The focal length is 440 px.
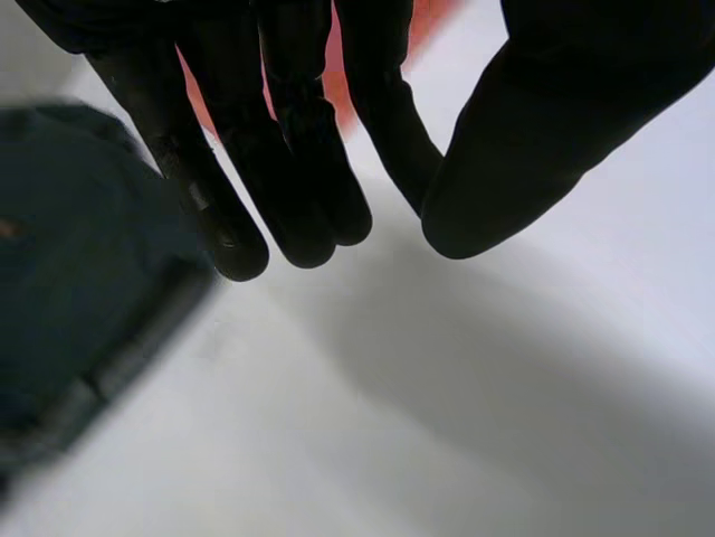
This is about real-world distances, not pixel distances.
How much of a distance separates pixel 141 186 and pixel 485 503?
291mm

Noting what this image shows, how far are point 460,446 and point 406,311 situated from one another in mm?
67

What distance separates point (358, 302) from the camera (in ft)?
0.77

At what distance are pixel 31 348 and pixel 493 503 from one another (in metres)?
0.30

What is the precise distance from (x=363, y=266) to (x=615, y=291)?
0.12m

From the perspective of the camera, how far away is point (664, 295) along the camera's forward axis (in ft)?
0.62

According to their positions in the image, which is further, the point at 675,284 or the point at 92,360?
the point at 92,360

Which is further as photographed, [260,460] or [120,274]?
[120,274]

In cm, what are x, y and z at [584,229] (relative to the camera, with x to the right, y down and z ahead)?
(10.7, -2.0, 20.7)

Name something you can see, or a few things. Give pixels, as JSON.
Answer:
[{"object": "towel", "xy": [423, 12]}]

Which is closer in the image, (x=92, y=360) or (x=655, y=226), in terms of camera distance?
(x=655, y=226)

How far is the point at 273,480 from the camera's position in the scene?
217mm

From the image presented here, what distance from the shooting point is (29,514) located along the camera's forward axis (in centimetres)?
25.3

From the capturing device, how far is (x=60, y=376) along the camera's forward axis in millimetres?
280

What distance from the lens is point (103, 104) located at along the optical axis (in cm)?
53.7

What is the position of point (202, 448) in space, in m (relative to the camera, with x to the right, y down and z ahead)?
(-0.085, 0.095, 0.237)

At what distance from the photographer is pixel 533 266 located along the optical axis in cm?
20.9

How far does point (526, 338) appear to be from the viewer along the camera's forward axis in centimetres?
19.5
